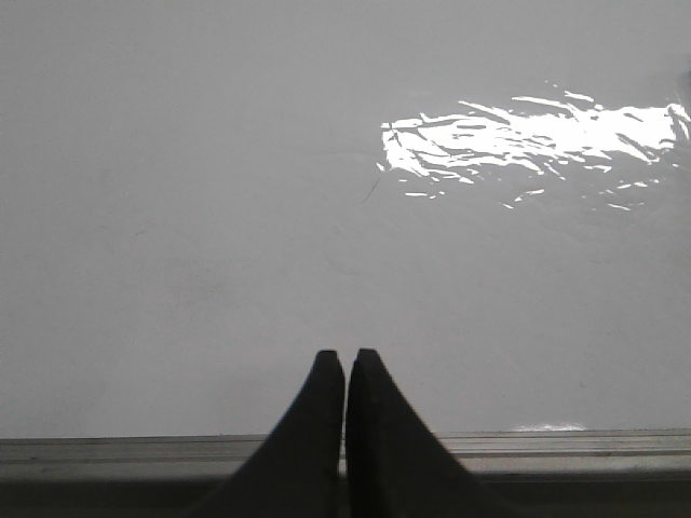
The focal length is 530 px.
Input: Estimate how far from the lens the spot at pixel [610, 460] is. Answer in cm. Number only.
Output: 24.5
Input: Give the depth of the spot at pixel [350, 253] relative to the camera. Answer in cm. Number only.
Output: 27.6
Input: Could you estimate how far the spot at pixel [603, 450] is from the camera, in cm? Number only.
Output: 24.6
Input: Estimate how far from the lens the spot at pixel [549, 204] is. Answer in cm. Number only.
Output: 28.4
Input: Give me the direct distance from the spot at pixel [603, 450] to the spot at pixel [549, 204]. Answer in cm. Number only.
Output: 12.2
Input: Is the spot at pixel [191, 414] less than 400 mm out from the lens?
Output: yes
